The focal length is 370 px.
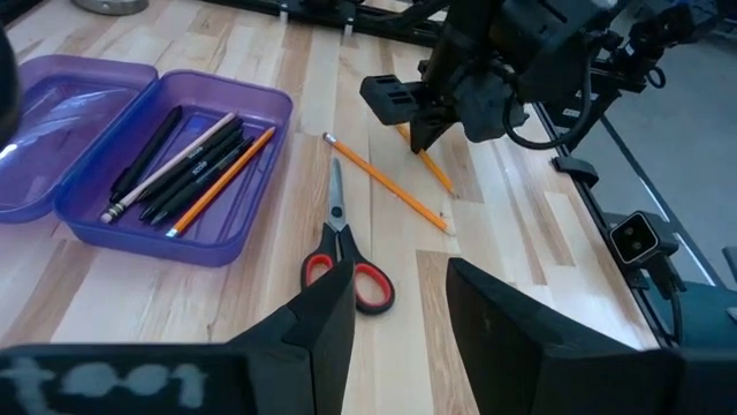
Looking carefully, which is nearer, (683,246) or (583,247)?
(583,247)

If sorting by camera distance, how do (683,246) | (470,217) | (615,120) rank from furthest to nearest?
(615,120) → (683,246) → (470,217)

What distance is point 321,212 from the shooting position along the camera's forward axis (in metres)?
0.363

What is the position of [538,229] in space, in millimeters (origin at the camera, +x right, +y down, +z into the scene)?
(187, 21, 414)

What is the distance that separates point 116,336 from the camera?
0.828 ft

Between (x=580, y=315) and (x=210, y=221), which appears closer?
(x=210, y=221)

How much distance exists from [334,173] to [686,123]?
135.74 inches

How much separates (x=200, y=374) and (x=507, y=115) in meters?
0.351

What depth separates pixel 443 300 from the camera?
1.079 feet

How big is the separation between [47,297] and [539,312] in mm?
322

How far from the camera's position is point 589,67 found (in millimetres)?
282

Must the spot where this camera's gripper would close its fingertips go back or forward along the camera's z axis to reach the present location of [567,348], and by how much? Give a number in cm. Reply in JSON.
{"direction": "back", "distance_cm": 5.1}

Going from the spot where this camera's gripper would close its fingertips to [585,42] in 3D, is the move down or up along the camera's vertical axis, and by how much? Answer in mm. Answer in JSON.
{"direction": "up", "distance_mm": 141}

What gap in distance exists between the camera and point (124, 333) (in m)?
0.255

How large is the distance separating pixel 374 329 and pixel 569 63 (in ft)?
0.822

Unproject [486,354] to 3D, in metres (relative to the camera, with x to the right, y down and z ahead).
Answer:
(0.025, 0.031, 0.080)

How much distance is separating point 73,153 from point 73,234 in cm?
9.7

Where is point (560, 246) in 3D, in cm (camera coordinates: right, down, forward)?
(20.7, 3.8, 40.6)

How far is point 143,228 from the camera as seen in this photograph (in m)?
0.308

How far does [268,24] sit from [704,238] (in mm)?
2341

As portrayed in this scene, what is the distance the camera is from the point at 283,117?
16.32 inches

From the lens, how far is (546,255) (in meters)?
0.392

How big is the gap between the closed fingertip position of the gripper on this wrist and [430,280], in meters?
0.238

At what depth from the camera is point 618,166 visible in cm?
220.5

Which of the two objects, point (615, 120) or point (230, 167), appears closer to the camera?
point (230, 167)

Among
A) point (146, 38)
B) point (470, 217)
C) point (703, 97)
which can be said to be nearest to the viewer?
point (470, 217)

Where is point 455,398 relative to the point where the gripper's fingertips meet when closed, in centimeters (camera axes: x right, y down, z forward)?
(5.3, 12.0, 16.6)
